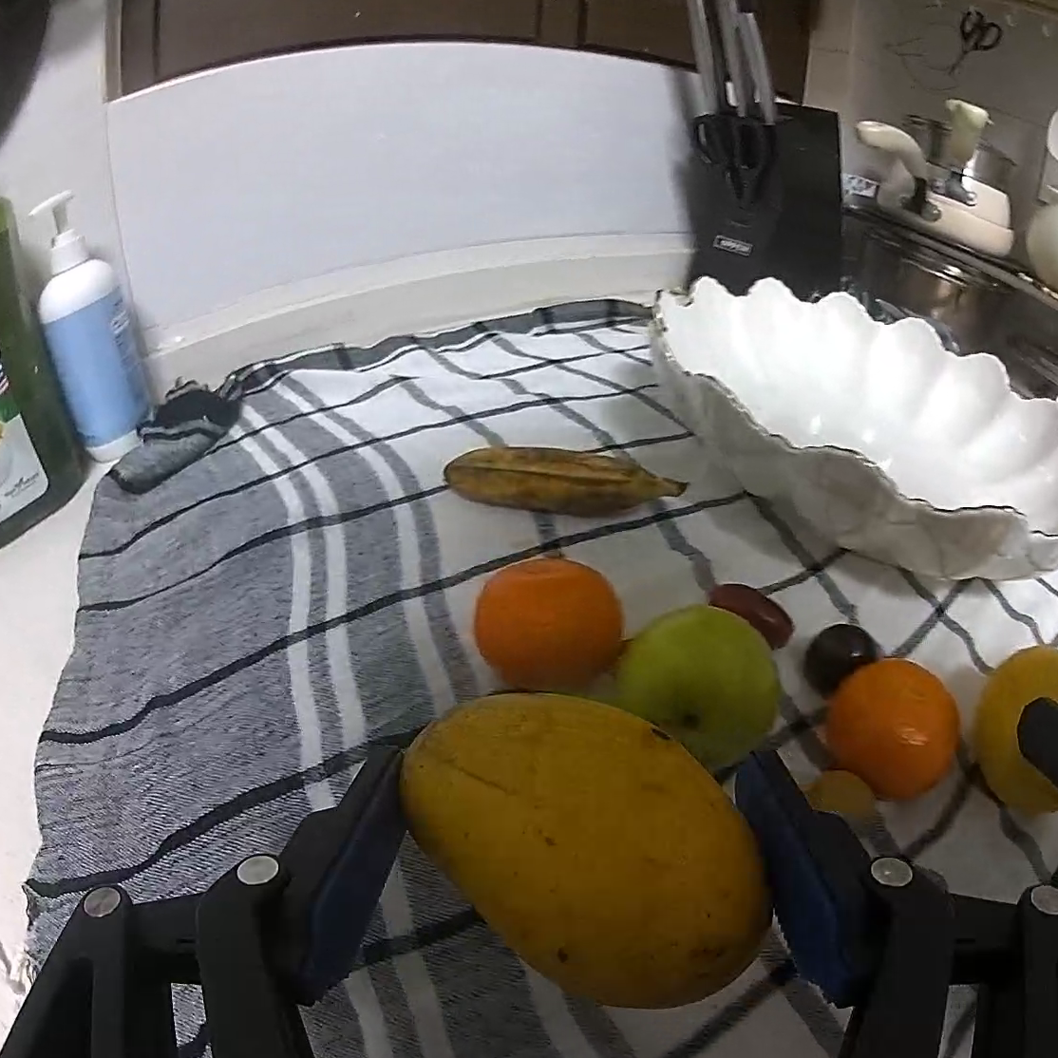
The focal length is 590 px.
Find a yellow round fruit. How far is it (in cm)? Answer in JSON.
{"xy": [1005, 733], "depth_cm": 14.9}
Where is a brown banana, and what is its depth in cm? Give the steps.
Location: (562, 481)
Edge pixels: (444, 469), (680, 494)
Size in pixels = sqrt((680 - 444)^2 + (494 - 469)^2) = 237 px
Real size ≈ 10.5 cm
Distance = focal length * real size / size in pixels = 590 * 10.5 / 237 = 26.1 cm
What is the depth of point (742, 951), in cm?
7.9
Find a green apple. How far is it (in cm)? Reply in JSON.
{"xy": [700, 683], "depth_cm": 15.1}
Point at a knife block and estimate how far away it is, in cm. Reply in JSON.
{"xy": [762, 198], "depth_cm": 41.4}
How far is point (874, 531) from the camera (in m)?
0.20
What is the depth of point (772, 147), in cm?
36.0
